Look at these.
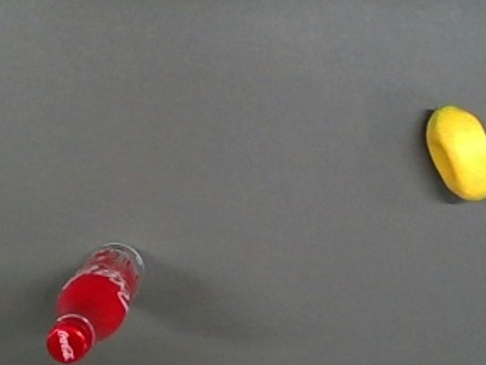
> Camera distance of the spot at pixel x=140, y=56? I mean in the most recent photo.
Approximately 58.3 cm
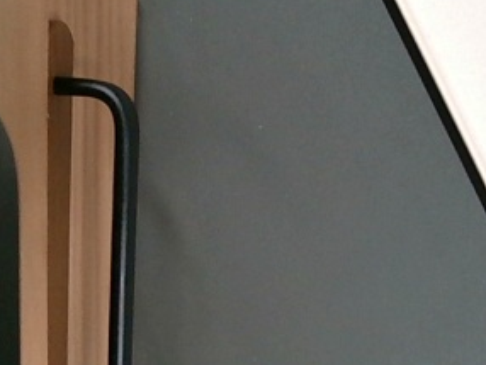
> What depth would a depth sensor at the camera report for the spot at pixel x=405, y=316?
Approximately 38.4 cm
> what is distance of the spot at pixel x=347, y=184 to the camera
Approximately 37.7 cm
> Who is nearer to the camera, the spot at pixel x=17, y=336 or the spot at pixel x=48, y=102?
The spot at pixel x=17, y=336
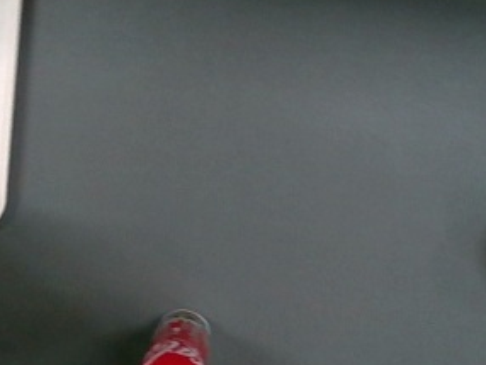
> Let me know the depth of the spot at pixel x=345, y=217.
Approximately 60.7 cm
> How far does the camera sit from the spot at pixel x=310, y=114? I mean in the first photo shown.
Approximately 59.5 cm
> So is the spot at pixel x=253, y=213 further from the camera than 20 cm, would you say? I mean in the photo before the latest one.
Yep
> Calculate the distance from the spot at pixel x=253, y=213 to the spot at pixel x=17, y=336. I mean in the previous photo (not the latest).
Approximately 27.7 cm
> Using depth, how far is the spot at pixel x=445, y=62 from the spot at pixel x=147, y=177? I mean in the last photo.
Approximately 28.9 cm
